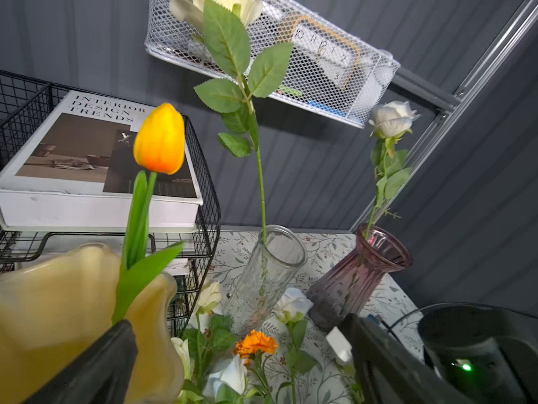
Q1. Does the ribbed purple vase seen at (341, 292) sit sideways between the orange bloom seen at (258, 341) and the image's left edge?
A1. no

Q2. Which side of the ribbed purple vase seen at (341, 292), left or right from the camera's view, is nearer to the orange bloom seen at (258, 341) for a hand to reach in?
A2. left

